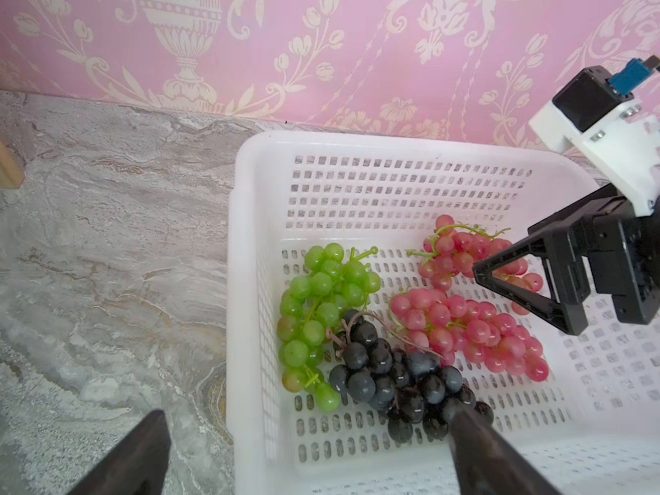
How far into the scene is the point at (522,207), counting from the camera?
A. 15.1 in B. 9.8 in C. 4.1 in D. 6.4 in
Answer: A. 15.1 in
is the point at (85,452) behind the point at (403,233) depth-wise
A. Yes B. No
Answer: B. No
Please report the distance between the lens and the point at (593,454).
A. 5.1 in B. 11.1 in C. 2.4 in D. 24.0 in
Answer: B. 11.1 in
